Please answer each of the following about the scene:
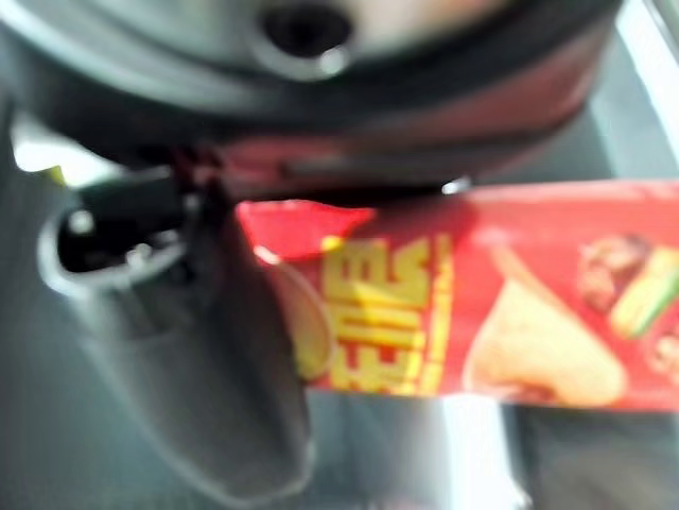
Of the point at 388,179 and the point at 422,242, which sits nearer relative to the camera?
the point at 388,179

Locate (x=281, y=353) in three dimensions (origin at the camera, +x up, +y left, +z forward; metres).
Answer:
(-0.023, 0.015, 0.085)

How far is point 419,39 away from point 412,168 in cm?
2.3

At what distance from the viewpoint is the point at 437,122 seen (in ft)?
0.16

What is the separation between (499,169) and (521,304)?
0.04m

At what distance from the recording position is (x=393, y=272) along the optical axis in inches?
3.57

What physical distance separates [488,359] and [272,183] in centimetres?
7.6

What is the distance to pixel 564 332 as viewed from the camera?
0.296ft

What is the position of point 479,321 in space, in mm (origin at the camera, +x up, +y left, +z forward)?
(-16, -40, 91)

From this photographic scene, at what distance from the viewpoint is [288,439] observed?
3.52 inches

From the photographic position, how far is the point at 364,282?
90 mm

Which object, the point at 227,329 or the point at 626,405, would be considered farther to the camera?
the point at 626,405

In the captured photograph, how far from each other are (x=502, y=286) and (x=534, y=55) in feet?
0.19

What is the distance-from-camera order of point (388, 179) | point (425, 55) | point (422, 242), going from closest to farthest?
point (425, 55) < point (388, 179) < point (422, 242)

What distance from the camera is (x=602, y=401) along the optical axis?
0.294ft

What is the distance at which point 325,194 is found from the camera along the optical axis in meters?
0.08

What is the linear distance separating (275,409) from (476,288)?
63mm

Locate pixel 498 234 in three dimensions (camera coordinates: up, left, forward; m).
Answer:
(0.009, -0.043, 0.086)

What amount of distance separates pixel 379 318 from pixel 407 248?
22 millimetres

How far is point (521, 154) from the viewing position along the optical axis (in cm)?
6.1

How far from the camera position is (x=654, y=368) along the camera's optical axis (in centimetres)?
8.7

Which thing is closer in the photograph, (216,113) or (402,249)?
(216,113)

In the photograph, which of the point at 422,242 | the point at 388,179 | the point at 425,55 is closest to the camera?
the point at 425,55
